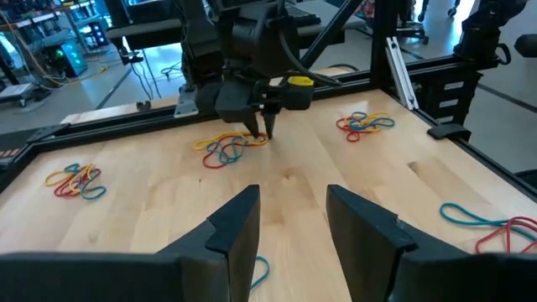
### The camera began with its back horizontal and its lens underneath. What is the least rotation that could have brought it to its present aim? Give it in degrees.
~55 degrees

